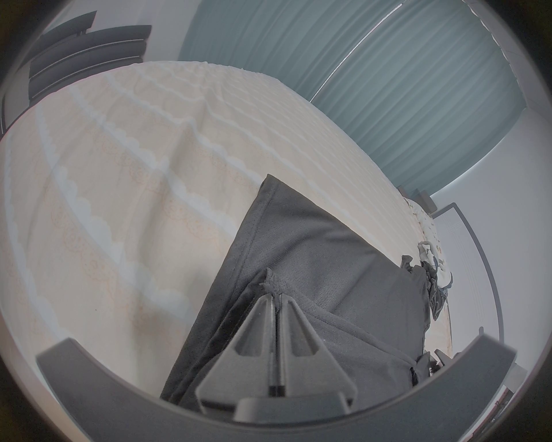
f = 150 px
The depth of point (378, 217) is 0.364 m.
Looking through the camera, point (226, 225) is about 0.129 m away.
Seen from the camera, point (274, 253) lies at a depth of 0.133 m.
